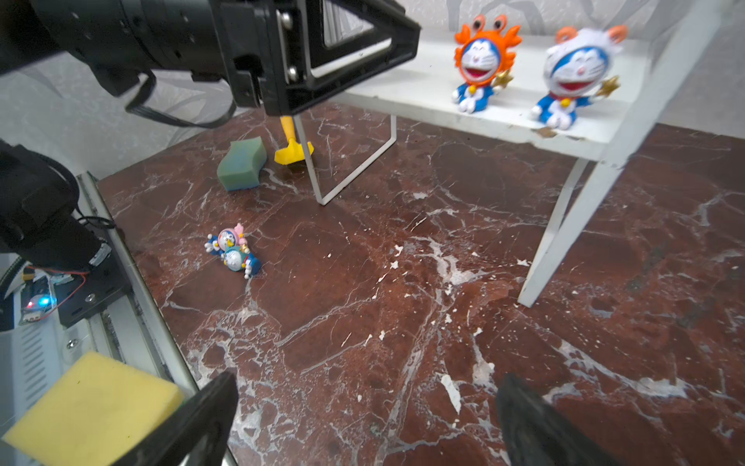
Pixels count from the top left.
To bring the green sponge into the middle of the view after focusing on the orange crab-costume figurine, should I tell the operator to pan right or left?
left
Suppose the image were accidentally flipped left-to-right. On which side of centre would the orange crab-costume figurine then be, left or right?
left
If a flash went off at the camera, which object would its light reach last, the orange crab-costume figurine or the green sponge?
the green sponge
If the camera rolled a full turn around its lens axis, which side of the image would the green sponge be on, left or right?
left
